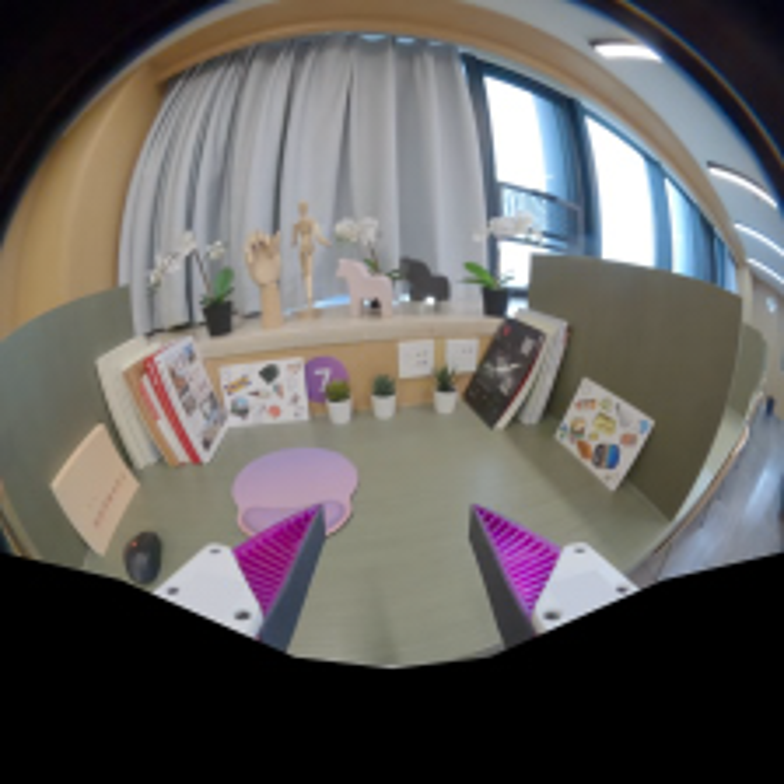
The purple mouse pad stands 2.3 centimeters high.
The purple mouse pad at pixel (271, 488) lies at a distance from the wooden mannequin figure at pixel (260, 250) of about 53.1 centimeters.
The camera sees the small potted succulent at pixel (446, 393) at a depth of 71.5 centimeters.
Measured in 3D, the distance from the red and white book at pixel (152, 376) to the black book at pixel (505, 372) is 75.8 centimeters.
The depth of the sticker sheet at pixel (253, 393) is 68.1 centimeters.
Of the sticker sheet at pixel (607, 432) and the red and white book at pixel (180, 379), the sticker sheet is less tall.
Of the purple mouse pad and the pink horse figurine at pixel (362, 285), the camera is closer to the purple mouse pad.
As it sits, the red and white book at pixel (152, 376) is 23.0 centimeters tall.
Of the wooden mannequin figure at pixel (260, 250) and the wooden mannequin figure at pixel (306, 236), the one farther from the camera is the wooden mannequin figure at pixel (306, 236).
